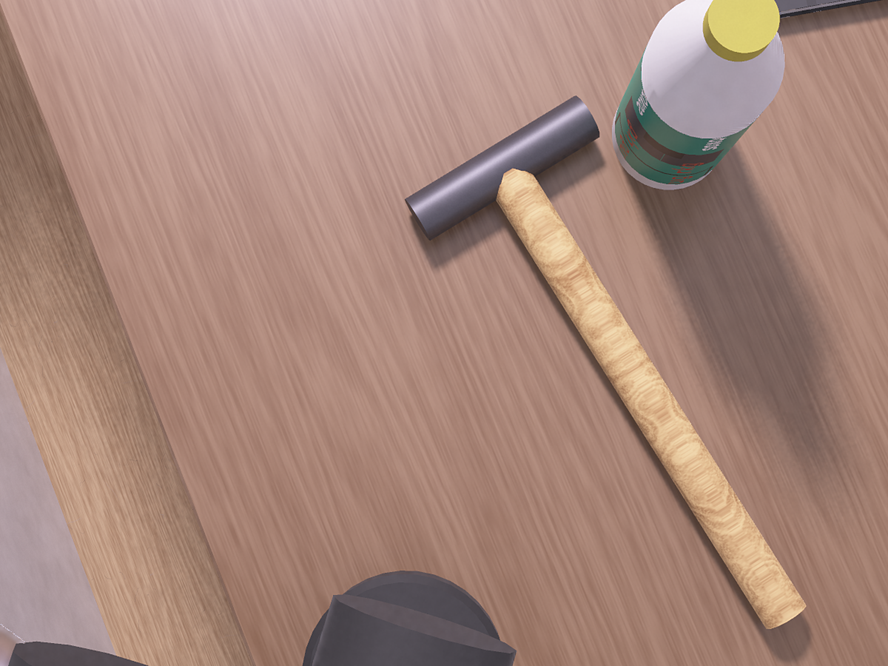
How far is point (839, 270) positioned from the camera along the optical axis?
0.788m

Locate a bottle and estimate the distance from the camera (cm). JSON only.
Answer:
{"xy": [698, 89], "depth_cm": 63.3}

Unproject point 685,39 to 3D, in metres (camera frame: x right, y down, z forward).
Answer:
(0.107, -0.130, 0.627)

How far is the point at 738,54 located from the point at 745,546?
27.8 cm

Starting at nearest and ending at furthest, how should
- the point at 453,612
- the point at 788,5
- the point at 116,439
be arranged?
the point at 453,612 < the point at 788,5 < the point at 116,439

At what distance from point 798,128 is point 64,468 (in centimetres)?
98.8

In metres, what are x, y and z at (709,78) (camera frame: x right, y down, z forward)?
(0.117, -0.112, 0.625)

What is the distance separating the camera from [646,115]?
0.689 m

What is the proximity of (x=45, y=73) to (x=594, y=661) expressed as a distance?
44.8 cm

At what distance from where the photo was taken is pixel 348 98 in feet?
2.620

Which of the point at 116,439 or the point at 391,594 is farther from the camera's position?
the point at 116,439

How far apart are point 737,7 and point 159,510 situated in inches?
42.37

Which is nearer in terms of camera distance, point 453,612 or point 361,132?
point 453,612

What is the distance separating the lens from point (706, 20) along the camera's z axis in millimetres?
598

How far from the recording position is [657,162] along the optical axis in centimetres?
73.9

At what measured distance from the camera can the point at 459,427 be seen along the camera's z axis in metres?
0.780

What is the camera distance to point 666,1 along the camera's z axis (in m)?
0.804

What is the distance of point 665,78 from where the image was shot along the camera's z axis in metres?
0.644
